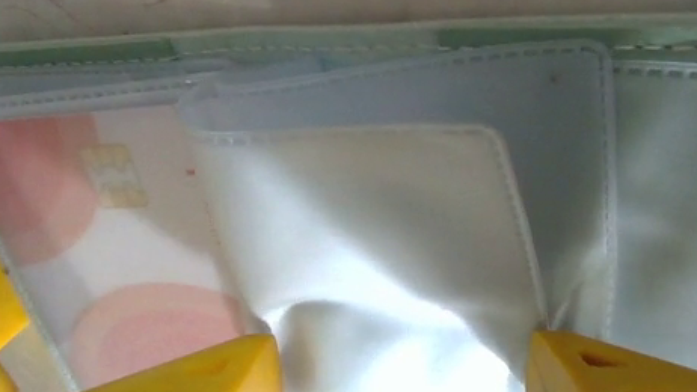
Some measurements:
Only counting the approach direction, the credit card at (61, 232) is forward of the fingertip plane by 0.024m.
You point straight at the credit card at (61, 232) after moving 0.064m to the left and 0.008m up.
